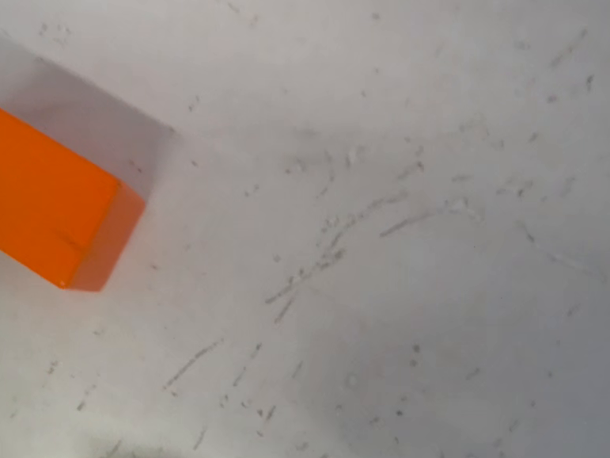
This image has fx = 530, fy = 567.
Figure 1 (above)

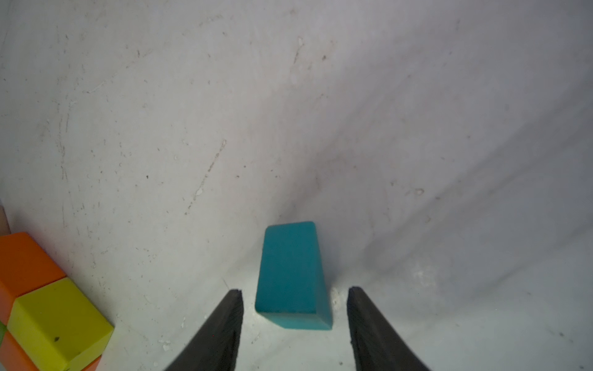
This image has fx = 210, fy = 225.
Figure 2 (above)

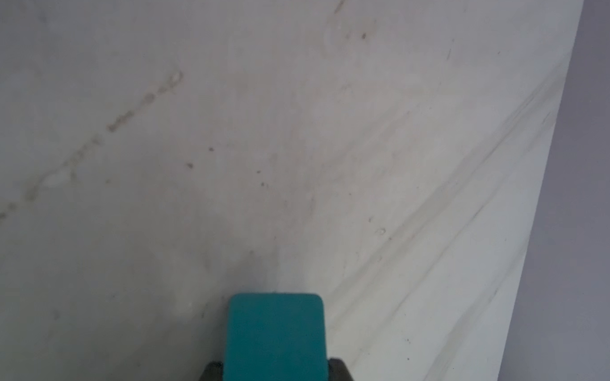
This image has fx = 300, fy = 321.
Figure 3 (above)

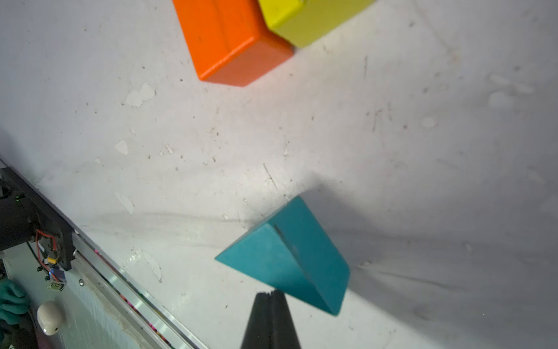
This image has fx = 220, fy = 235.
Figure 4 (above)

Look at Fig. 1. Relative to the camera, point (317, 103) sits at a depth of 16 centimeters.
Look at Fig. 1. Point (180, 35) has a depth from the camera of 16 centimeters.
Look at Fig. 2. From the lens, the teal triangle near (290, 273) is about 10 centimeters away.
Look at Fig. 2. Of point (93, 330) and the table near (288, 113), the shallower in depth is the table near (288, 113).
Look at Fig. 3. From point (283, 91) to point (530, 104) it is 23 centimeters.
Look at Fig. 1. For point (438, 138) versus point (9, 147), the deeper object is point (438, 138).
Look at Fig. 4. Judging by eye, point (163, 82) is 13 centimeters from the camera.
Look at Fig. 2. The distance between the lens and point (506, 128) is 9 centimeters.
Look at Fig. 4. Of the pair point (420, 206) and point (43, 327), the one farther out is point (43, 327).
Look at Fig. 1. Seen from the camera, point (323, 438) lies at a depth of 15 centimeters.
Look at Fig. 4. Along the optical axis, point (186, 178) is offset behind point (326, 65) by 5 centimeters.
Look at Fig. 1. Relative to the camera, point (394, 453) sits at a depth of 15 centimeters.
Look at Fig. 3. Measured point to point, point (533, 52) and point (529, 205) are 13 centimeters apart.
